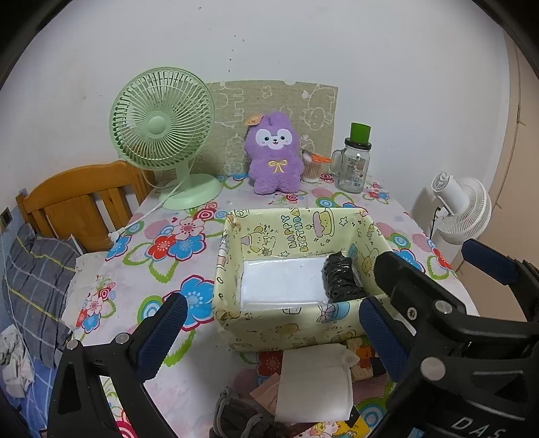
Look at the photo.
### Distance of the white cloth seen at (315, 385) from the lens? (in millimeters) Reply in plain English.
The range from the camera to the white cloth seen at (315, 385) is 156 mm.

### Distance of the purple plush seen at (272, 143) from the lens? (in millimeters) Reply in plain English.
The range from the camera to the purple plush seen at (272, 143) is 463 mm.

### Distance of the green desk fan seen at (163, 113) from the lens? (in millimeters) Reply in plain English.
The range from the camera to the green desk fan seen at (163, 113) is 281 mm.

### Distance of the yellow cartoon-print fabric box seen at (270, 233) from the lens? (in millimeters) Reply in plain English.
The range from the camera to the yellow cartoon-print fabric box seen at (270, 233) is 285 mm.

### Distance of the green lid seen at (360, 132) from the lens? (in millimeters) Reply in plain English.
The range from the camera to the green lid seen at (360, 132) is 430 mm.

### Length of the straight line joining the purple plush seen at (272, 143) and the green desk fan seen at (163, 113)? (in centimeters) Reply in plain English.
A straight line from the purple plush seen at (272, 143) to the green desk fan seen at (163, 113) would be 26.4 cm long.

